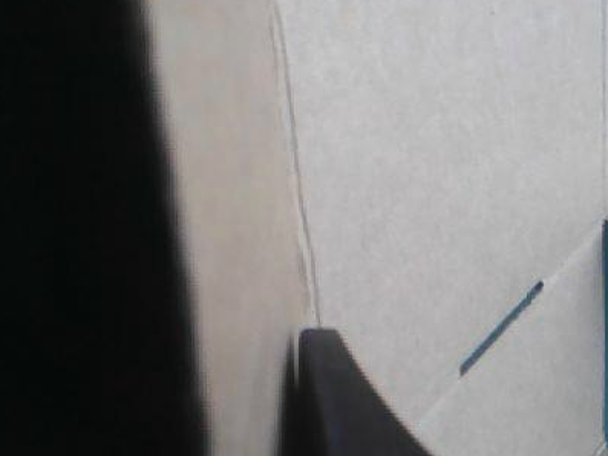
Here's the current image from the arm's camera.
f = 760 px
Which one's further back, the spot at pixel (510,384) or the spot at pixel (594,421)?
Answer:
The spot at pixel (594,421)
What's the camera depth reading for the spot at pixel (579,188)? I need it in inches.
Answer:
Approx. 9.8 inches
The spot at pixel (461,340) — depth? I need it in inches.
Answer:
Approx. 7.9 inches
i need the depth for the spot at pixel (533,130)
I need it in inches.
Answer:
Approx. 8.5 inches
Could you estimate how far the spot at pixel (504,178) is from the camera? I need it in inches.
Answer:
Approx. 8.1 inches
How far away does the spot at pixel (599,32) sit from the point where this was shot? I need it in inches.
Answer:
Approx. 9.6 inches
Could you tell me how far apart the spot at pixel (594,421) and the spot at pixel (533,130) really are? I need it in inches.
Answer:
Approx. 5.2 inches
